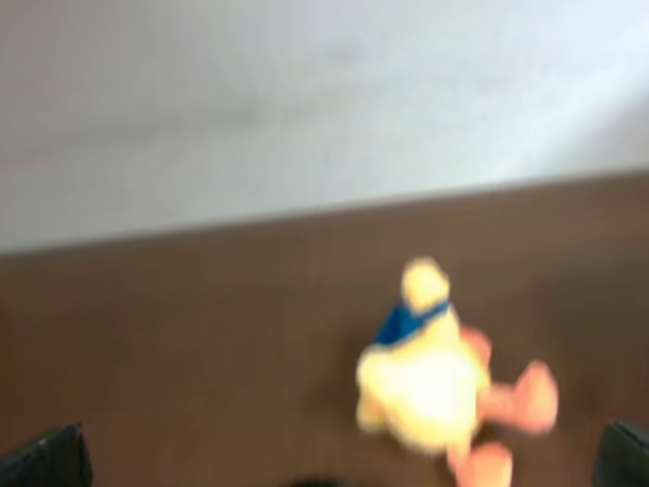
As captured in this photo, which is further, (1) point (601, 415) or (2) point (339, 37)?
(2) point (339, 37)

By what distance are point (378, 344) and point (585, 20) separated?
411mm

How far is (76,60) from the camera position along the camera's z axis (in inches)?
23.50

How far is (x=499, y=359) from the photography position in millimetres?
370

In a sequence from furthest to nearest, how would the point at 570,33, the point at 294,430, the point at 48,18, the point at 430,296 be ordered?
the point at 48,18 > the point at 570,33 > the point at 294,430 > the point at 430,296

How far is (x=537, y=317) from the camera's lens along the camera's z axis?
402 millimetres

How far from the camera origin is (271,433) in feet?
1.146

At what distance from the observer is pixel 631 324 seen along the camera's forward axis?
1.229 ft

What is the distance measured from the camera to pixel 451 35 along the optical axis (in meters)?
0.546

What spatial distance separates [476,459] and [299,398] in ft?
0.439

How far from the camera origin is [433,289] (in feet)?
1.070

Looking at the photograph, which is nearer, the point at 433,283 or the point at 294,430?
the point at 433,283

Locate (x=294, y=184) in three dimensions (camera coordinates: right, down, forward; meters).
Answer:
(-0.034, -0.070, 0.638)

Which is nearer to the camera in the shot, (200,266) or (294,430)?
(294,430)

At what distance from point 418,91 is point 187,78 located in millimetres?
250

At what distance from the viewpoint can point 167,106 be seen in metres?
0.610

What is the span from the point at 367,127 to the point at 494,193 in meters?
0.162

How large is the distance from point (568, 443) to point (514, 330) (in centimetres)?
10.8

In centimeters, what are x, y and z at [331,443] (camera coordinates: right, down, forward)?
(0.4, 12.6, 33.3)

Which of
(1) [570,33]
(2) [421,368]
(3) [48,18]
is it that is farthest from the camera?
(3) [48,18]

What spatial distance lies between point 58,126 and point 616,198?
2.041 feet

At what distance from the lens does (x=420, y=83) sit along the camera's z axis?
1.875 feet

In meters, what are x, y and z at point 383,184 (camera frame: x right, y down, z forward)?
(0.070, -0.069, 0.628)
